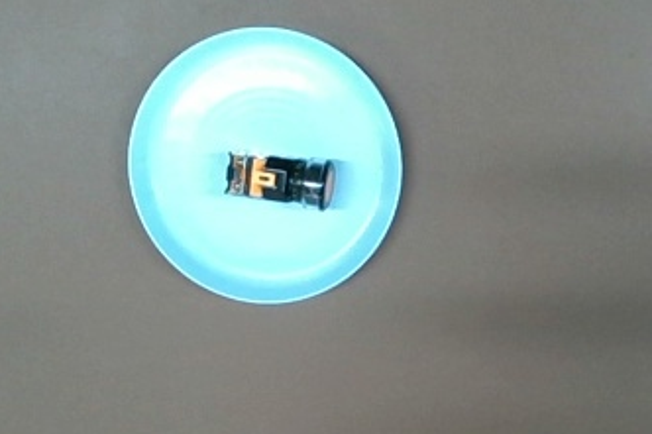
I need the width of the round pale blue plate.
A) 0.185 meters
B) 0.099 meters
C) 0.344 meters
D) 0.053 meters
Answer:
A
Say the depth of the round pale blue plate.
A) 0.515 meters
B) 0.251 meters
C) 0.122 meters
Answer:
A
